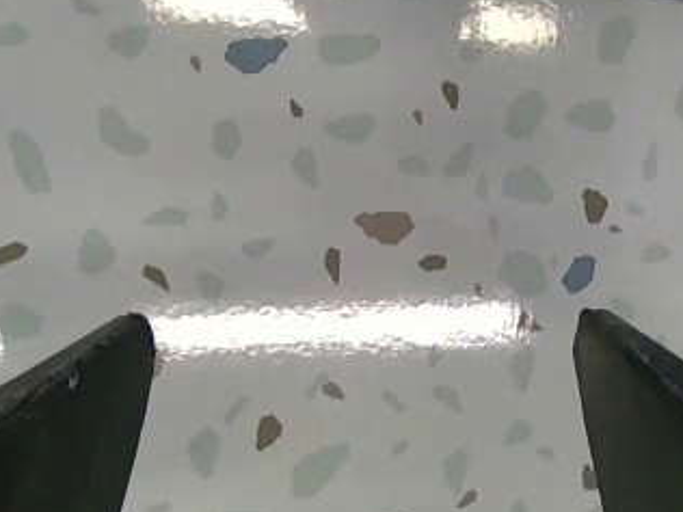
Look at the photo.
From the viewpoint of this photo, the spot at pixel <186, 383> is 28.1 cm away.
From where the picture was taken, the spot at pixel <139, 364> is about 14.5 cm away.
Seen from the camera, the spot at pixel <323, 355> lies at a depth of 29.2 cm.
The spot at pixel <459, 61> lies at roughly 28.1 cm from the camera.
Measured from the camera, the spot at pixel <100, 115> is 25.6 cm away.
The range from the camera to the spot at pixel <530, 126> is 29.4 cm.
